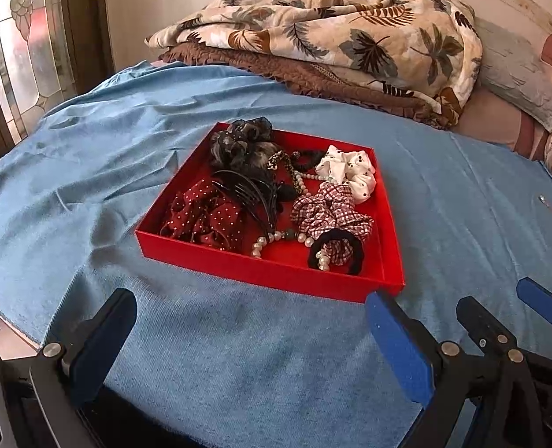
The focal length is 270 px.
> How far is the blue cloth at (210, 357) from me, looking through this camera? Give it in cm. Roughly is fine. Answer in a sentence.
The blue cloth at (210, 357) sits 18 cm from the camera.
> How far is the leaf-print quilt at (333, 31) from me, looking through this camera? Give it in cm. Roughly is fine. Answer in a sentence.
The leaf-print quilt at (333, 31) sits 50 cm from the camera.
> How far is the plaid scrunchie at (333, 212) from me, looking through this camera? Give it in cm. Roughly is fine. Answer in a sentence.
The plaid scrunchie at (333, 212) sits 27 cm from the camera.
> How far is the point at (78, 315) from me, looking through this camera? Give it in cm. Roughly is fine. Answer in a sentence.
The point at (78, 315) sits 18 cm from the camera.
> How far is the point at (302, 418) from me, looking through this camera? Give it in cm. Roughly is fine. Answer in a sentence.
The point at (302, 418) sits 16 cm from the camera.
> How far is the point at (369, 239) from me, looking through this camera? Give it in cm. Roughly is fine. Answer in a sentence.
The point at (369, 239) sits 28 cm from the camera.
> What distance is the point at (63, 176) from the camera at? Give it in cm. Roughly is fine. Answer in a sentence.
The point at (63, 176) has a depth from the camera of 31 cm.
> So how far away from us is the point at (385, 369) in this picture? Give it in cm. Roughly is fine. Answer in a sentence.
The distance from the camera to the point at (385, 369) comes out to 18 cm.
